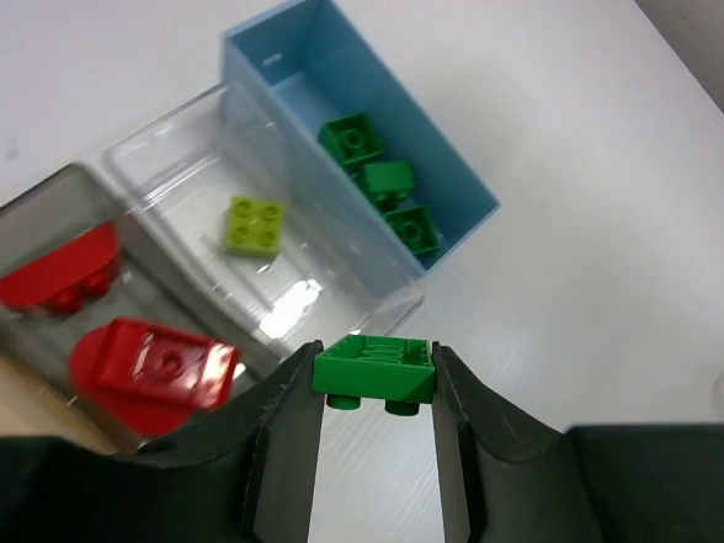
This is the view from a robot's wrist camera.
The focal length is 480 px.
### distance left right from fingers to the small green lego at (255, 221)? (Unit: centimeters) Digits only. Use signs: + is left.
7.8

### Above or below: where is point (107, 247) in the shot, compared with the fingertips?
above

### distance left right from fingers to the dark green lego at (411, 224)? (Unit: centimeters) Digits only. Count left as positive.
-1.7

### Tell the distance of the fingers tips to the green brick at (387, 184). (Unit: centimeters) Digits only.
18.6

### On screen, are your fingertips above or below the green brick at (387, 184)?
below

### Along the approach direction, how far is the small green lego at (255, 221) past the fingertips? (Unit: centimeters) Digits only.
13.9

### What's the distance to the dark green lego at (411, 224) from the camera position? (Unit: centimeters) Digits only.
32.5

